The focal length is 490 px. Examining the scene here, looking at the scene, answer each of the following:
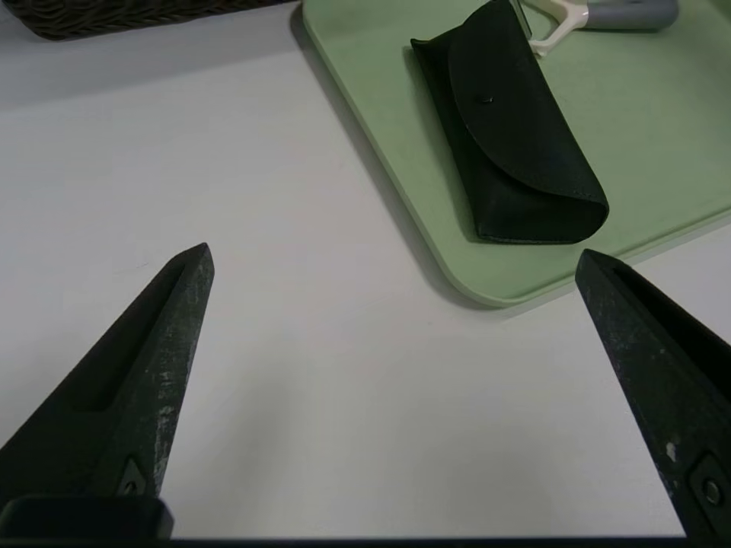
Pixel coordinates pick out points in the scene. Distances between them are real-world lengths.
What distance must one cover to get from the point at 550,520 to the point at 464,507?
41 millimetres

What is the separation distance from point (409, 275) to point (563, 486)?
5.08 inches

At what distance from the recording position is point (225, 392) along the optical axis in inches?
8.98

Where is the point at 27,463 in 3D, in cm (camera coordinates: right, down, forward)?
(-4.5, 2.5, 6.4)

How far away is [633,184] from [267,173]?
0.24m

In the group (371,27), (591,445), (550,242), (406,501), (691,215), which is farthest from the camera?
(371,27)

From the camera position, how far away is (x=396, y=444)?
0.23 m

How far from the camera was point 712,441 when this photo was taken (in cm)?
7.7

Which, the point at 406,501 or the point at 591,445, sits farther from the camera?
the point at 591,445

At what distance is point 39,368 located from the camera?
219 millimetres

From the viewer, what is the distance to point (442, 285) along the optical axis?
0.27 meters

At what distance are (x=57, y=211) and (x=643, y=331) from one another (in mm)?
273

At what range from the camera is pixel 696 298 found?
0.30 metres

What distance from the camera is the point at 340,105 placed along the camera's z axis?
321mm

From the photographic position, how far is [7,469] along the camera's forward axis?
63 millimetres

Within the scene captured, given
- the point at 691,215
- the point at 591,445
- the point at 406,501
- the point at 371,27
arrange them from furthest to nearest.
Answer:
the point at 371,27, the point at 691,215, the point at 591,445, the point at 406,501

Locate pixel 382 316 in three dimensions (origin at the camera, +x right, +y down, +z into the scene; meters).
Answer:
(0.009, 0.022, 0.259)

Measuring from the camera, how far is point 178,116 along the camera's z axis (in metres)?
0.30

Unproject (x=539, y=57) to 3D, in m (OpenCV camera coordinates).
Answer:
(0.130, -0.163, 0.371)

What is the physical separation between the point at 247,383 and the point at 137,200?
0.12m

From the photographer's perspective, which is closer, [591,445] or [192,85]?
[591,445]

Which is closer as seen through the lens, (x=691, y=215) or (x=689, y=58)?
(x=691, y=215)

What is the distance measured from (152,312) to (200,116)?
0.24 metres
